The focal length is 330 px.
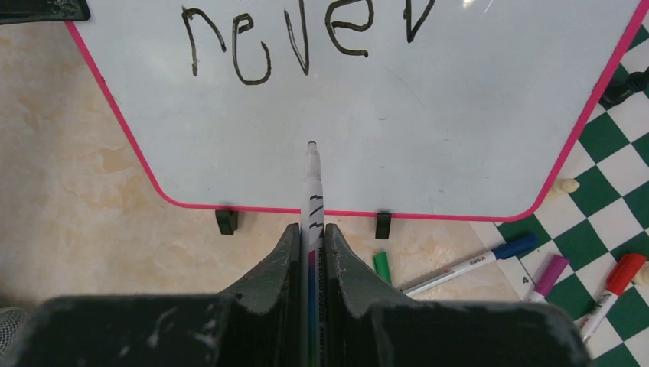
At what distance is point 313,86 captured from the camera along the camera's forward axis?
0.758 feet

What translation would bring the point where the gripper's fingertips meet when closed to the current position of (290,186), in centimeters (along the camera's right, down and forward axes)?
(-2.7, -2.0, 14.9)

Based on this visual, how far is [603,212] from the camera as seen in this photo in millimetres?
310

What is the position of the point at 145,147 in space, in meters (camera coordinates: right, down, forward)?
(-0.155, -0.034, 0.284)

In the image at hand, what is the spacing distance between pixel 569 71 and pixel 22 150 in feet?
1.738

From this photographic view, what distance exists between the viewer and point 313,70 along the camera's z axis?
0.732 ft

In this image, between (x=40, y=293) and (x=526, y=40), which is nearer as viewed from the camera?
(x=526, y=40)

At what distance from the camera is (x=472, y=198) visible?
0.283 meters

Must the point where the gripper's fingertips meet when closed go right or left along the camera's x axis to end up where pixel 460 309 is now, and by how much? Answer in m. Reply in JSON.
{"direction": "right", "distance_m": 0.018}

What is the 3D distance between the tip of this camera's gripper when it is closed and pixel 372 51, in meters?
0.127

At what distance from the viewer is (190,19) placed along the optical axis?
0.208 meters

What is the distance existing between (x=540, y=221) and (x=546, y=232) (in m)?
0.012

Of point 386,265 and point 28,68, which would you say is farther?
point 28,68

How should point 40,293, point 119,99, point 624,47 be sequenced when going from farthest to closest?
1. point 40,293
2. point 119,99
3. point 624,47

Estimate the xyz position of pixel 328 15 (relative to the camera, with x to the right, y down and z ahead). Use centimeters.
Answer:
(0.2, -10.3, 19.8)

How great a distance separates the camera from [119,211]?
1.182ft

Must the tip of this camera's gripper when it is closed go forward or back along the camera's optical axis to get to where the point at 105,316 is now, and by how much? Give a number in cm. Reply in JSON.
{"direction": "back", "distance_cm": 11.7}

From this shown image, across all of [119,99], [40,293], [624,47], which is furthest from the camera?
[40,293]

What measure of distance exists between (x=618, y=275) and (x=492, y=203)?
5.56 inches

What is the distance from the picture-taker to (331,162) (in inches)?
10.80

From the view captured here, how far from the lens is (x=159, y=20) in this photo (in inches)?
8.28

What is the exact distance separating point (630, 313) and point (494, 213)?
0.162 metres

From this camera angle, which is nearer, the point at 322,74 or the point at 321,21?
the point at 321,21

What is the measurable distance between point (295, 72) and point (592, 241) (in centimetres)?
31.5

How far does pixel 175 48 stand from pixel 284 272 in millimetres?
200

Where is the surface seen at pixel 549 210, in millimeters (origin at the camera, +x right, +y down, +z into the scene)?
(216, 24, 315)

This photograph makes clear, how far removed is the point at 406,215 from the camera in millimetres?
305
